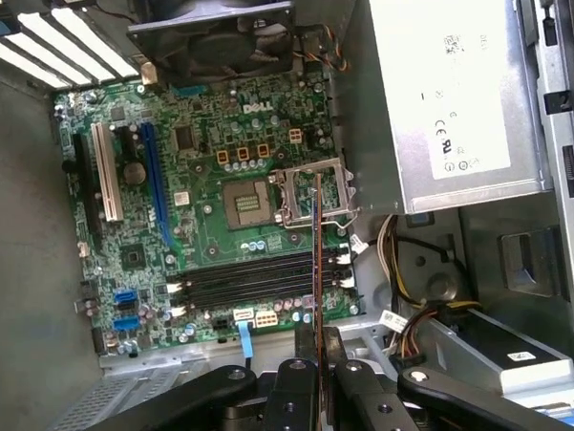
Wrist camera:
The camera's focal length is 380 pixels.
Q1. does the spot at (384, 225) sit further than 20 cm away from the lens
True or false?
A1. true

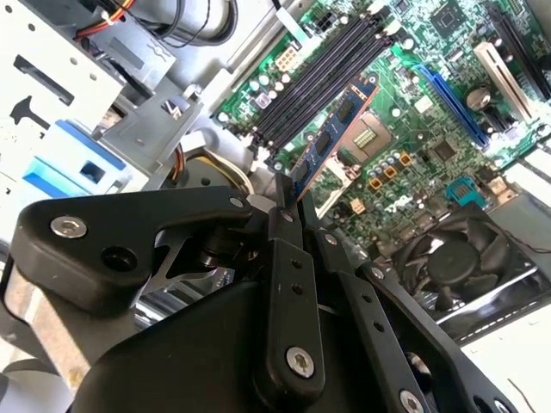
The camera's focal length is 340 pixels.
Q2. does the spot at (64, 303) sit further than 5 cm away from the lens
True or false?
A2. true

